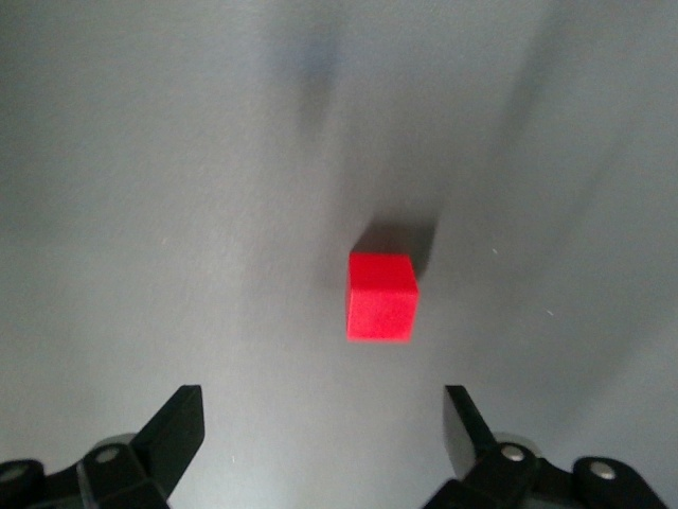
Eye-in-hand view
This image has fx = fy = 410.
Q1. I want to know how far the red cube is from the camera. (Unit: inches) Roughly is fine. Just the number.
A1. 8

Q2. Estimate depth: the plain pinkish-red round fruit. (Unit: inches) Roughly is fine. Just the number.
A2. Can't see any plain pinkish-red round fruit.

